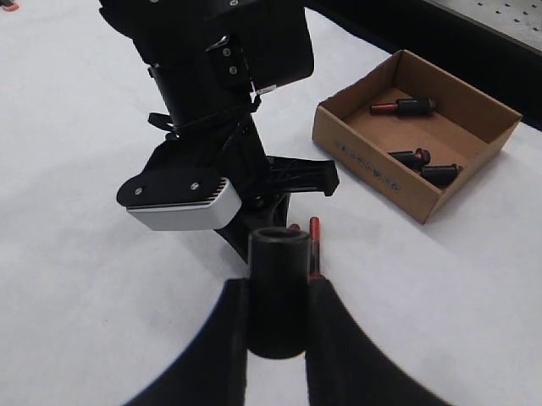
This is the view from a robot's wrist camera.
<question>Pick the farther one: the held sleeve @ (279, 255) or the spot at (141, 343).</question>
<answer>The spot at (141, 343).</answer>
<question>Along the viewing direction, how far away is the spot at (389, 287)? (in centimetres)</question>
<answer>35.2 centimetres.</answer>
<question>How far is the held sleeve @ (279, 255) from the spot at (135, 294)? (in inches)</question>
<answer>10.7 inches.</answer>
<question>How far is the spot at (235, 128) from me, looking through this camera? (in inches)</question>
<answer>9.8 inches.</answer>
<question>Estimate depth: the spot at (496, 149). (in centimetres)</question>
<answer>41.3 centimetres.</answer>
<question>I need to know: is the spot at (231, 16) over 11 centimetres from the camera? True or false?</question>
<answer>True.</answer>
